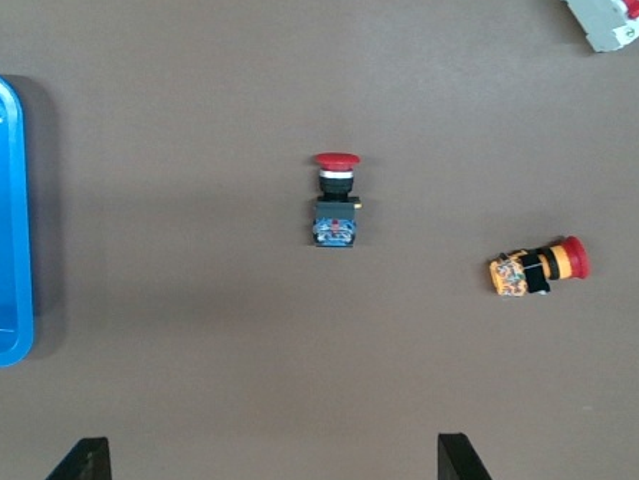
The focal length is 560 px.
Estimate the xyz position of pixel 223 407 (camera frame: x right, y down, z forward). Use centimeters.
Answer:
(-9.4, 16.3, 53.7)

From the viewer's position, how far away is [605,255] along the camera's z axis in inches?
19.71

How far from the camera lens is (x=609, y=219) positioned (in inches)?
19.46

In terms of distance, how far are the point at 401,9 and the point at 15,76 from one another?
33.9cm

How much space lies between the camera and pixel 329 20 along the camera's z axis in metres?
0.465

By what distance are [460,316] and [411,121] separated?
183 mm

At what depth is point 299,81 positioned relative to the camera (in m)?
0.476

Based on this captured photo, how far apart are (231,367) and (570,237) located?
328 millimetres

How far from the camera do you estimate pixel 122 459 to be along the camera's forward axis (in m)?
0.551

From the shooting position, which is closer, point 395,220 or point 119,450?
point 395,220

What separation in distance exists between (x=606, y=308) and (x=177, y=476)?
17.50 inches

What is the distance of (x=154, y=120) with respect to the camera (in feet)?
1.589

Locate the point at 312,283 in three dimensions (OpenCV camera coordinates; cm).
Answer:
(-0.7, 4.0, 51.1)

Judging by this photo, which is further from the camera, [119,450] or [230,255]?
[119,450]

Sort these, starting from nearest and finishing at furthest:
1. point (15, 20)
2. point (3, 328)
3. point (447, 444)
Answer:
point (447, 444) < point (15, 20) < point (3, 328)

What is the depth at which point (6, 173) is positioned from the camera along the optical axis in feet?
1.623

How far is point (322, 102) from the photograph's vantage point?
47.9 cm

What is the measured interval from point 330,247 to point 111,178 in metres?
0.207

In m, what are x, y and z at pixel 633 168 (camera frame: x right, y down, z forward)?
(0.274, -0.062, 0.485)

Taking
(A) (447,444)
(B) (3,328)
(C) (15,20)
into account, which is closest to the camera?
(A) (447,444)

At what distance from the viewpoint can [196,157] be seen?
0.490m

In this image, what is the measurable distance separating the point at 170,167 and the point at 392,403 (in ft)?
0.993
